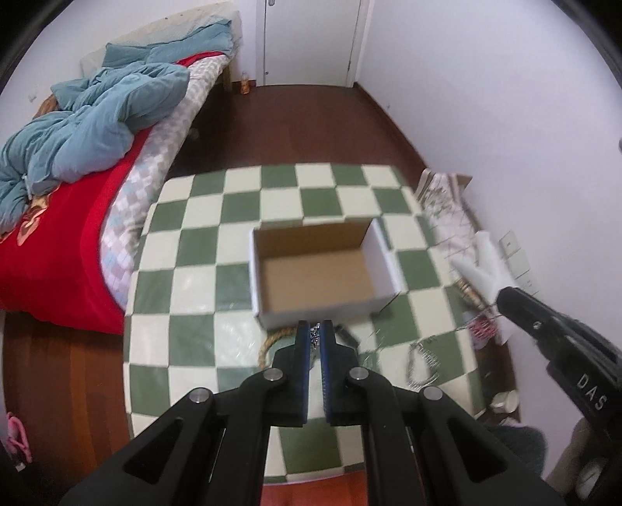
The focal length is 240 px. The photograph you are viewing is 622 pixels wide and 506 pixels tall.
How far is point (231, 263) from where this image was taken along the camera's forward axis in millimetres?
365

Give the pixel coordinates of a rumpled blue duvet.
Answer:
(89, 117)

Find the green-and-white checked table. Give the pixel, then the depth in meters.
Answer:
(187,241), 0.376 meters

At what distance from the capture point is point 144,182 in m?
0.443

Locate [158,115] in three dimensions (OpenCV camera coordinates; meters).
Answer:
(-0.460, -0.443, 0.496)

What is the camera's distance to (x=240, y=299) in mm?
339

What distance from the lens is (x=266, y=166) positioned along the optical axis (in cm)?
48.4

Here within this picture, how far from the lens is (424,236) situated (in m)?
0.431

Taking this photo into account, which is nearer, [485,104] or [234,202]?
[234,202]

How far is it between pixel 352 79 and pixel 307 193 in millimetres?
2205

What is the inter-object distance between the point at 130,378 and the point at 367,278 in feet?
1.353

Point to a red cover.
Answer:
(58, 249)

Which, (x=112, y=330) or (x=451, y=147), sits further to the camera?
(x=451, y=147)

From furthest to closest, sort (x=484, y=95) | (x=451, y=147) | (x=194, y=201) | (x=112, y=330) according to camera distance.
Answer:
(x=451, y=147) > (x=484, y=95) > (x=112, y=330) > (x=194, y=201)

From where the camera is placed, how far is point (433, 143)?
3.488 feet

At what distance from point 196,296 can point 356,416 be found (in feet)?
1.081

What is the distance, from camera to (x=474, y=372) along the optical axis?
1.004 feet

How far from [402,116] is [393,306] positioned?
58.95 inches

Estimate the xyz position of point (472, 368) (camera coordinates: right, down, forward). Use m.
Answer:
(0.269, 0.176, 0.309)

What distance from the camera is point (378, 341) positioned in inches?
12.86
